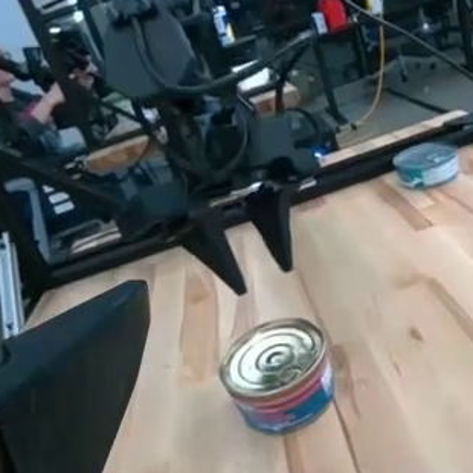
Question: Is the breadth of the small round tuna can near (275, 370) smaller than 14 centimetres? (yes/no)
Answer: yes

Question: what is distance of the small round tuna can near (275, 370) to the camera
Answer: 36.8 centimetres

